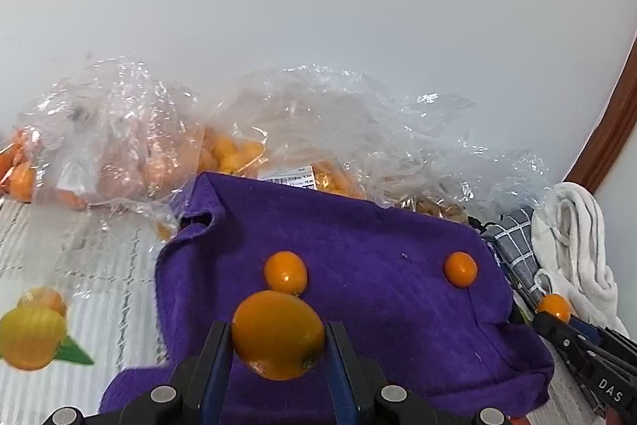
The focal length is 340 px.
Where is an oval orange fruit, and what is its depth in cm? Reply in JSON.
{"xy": [283, 269], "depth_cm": 24.2}
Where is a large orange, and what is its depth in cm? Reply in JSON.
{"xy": [277, 335], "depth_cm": 10.8}
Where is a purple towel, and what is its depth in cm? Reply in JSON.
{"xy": [440, 340], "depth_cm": 26.6}
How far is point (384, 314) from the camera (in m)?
0.271
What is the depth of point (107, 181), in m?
0.246
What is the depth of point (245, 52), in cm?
31.5
